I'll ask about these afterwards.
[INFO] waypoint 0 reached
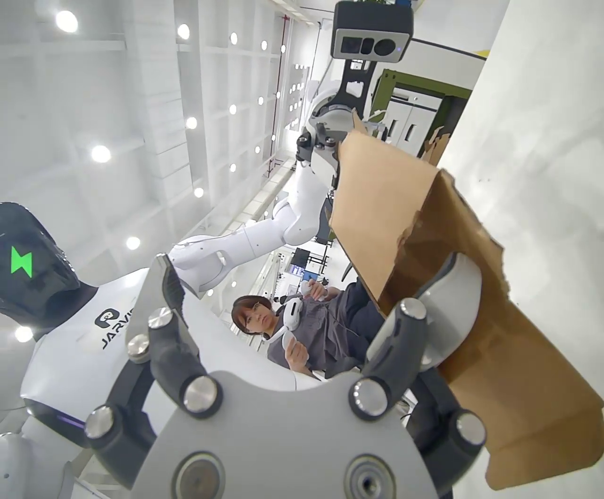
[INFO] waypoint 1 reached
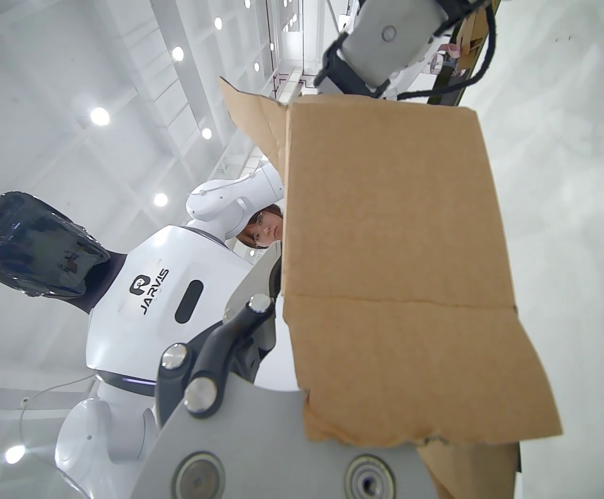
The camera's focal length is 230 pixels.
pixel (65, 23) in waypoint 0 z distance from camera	2.44 metres
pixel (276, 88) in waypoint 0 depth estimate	6.63 metres
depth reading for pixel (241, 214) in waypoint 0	6.83 metres
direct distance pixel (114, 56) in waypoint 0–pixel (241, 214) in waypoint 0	4.31 metres
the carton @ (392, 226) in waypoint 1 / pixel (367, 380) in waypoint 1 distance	0.05 metres
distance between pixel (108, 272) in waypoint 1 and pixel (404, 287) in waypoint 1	0.54 metres
